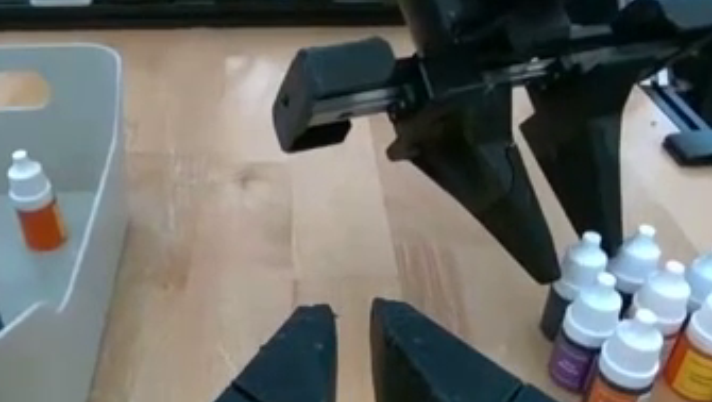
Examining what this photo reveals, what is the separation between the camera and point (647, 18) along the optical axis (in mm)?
284

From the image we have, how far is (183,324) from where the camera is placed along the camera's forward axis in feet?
0.911

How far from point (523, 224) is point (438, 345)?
0.589 feet

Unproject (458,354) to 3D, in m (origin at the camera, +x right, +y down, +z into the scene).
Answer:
(0.012, 0.019, 0.086)

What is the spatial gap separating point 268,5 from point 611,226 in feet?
1.157

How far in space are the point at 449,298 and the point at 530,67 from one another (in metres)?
0.101

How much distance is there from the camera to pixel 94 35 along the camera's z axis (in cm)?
51.9

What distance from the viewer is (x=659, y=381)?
0.270 m

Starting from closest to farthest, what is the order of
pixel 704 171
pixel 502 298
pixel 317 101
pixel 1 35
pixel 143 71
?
pixel 317 101 < pixel 502 298 < pixel 704 171 < pixel 143 71 < pixel 1 35

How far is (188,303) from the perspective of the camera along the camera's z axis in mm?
287

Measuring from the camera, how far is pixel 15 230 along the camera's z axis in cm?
31.3

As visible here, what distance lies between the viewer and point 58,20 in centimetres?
51.9

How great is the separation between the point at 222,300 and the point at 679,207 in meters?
0.234

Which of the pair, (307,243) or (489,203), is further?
(307,243)

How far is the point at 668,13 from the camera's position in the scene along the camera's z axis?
279 mm

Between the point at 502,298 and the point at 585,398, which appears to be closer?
the point at 585,398

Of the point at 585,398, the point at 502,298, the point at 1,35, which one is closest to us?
the point at 585,398

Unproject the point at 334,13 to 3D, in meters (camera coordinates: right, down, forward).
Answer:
(-0.018, -0.148, 0.545)

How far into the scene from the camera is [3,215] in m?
0.323

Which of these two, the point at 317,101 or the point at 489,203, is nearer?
the point at 317,101

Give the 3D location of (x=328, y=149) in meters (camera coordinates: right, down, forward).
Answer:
(-0.017, -0.029, 0.394)

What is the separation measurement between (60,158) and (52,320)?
15.9 centimetres

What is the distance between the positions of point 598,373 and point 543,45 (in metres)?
0.119
